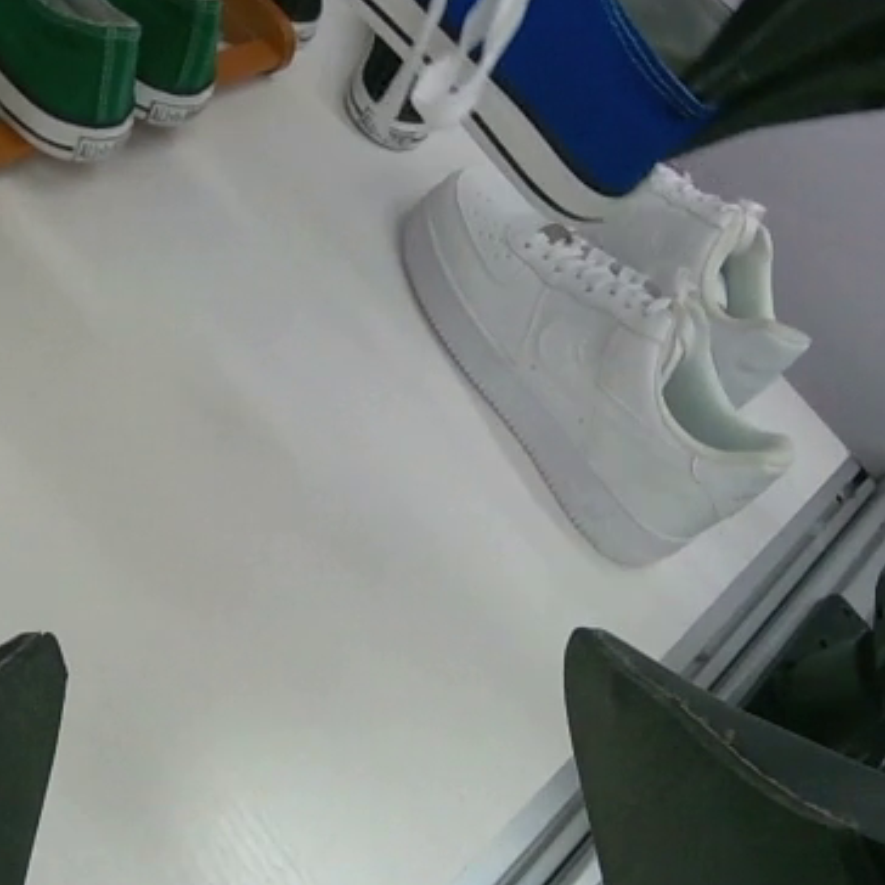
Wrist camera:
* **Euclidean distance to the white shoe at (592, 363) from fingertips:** 43.2 centimeters
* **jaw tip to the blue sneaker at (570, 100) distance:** 24.3 centimeters
